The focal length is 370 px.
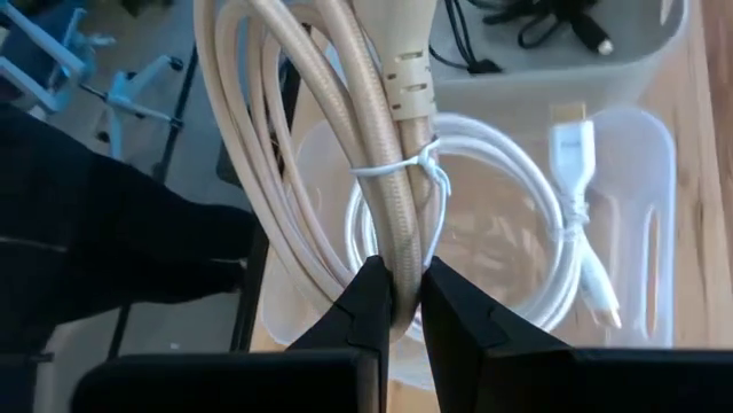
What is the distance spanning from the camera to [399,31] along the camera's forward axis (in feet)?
0.26

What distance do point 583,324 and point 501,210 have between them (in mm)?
84

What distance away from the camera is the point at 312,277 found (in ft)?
0.42

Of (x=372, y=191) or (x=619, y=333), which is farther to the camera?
(x=619, y=333)

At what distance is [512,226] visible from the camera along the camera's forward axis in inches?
9.78

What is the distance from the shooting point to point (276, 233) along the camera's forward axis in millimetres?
130

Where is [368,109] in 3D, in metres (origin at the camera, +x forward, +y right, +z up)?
(0.082, -0.001, 0.021)

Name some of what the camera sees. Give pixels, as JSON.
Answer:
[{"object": "coiled white USB cable", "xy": [550, 218]}]

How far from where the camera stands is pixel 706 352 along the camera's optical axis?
0.04 metres

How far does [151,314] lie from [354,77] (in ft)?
6.39

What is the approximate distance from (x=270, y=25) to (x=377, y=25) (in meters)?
0.03

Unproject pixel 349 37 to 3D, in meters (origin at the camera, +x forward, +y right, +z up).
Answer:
(0.080, -0.005, 0.037)

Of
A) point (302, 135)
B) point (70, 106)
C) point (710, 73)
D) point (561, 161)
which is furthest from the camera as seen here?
point (70, 106)

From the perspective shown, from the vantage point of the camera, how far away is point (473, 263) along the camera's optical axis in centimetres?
25.4

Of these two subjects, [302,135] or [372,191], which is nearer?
[372,191]

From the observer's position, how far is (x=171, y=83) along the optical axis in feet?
6.94

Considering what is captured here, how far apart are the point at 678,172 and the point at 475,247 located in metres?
0.13

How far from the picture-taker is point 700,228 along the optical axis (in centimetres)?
20.7
